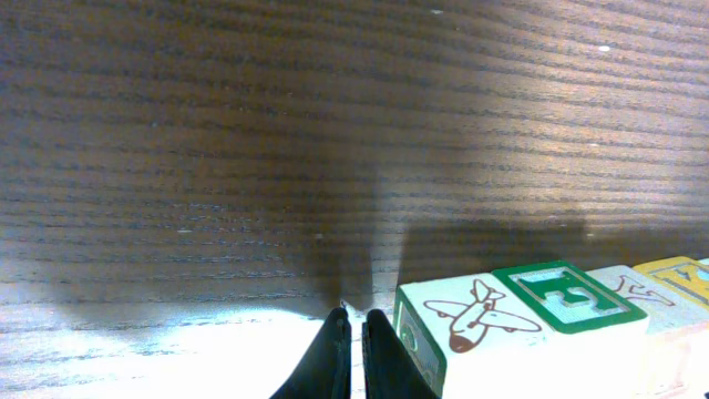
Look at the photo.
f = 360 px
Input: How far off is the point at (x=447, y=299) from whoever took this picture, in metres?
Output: 0.097 metres
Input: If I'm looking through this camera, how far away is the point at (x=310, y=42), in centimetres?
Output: 7.4 centimetres
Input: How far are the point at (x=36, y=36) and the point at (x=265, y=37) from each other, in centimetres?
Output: 3.9 centimetres
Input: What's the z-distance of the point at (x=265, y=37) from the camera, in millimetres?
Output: 72 millimetres
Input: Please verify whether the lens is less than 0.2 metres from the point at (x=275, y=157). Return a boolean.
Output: true
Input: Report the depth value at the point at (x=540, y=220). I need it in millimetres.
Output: 111 millimetres
